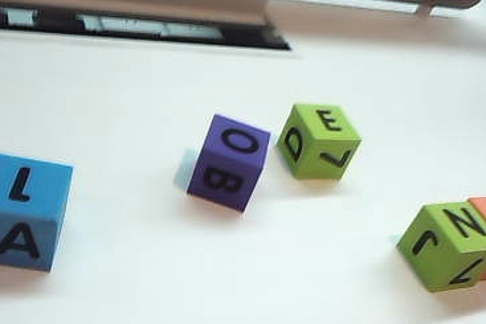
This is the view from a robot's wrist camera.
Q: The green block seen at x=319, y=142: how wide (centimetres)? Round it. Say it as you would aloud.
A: seven centimetres
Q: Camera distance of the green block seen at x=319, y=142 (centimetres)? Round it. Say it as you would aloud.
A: fifty-two centimetres
